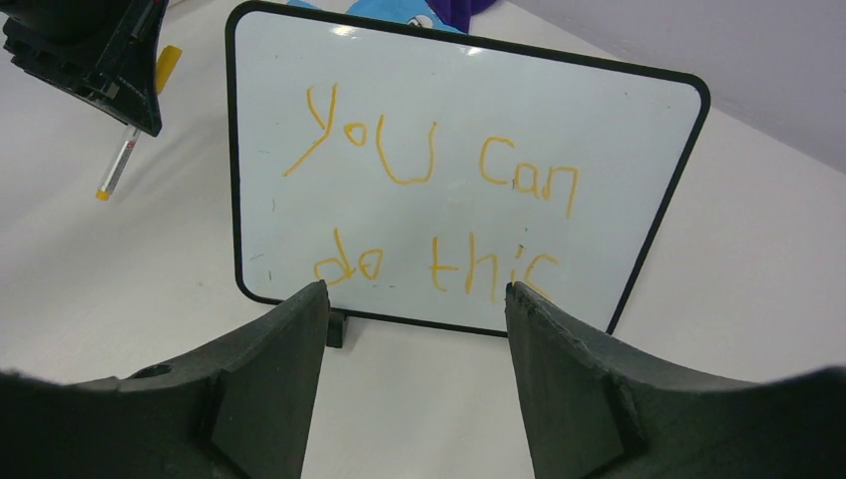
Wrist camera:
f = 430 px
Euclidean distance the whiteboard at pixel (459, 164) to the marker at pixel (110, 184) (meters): 0.30
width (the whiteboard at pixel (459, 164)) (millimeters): 206
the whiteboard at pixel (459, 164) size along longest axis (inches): 12
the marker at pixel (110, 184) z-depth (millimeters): 360
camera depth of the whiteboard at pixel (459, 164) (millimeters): 285
